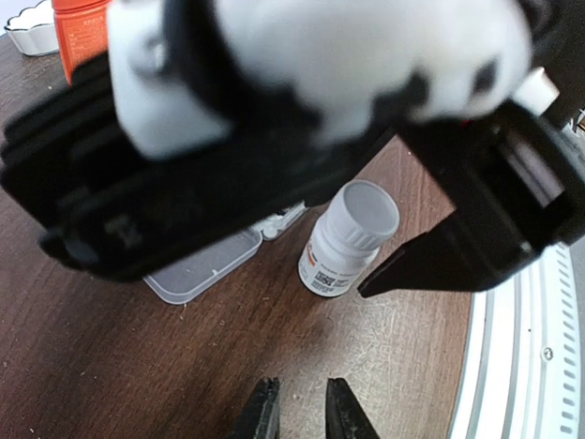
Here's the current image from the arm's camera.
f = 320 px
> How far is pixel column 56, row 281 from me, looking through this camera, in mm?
about 140 mm
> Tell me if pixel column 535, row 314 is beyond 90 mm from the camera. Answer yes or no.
yes
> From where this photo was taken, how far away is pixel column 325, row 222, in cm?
about 13.8 cm
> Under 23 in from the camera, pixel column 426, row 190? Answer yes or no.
yes
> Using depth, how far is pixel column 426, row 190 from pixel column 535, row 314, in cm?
about 13.4 cm
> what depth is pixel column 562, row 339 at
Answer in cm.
about 17.4 cm
